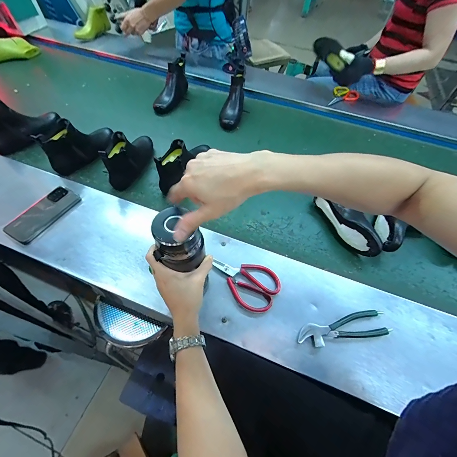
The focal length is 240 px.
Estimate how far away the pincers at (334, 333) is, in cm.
48.2
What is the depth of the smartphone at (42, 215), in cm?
60.5
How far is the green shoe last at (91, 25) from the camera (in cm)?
122.2
